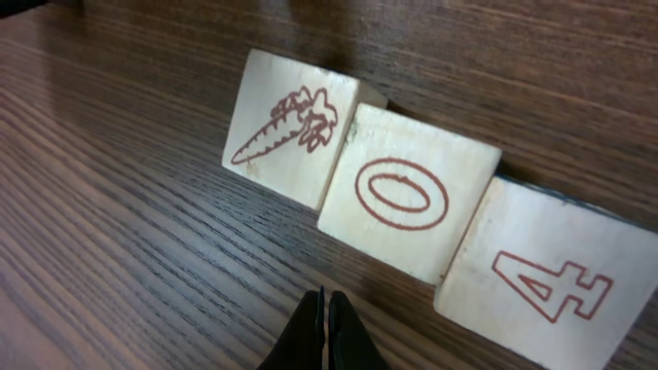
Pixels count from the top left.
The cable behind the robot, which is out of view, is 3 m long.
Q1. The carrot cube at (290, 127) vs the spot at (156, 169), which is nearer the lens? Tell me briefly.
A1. The carrot cube at (290, 127) is closer to the camera.

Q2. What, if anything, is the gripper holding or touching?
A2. The gripper does not appear to be holding or touching anything.

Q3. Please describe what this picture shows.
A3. The picture shows three pale blocks in a row on a dark wood-grain surface, marked in red with a carrot, an oval zero or letter O, and a number four, with dark gripper tips at the bottom edge.

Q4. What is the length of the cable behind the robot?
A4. 3 m.

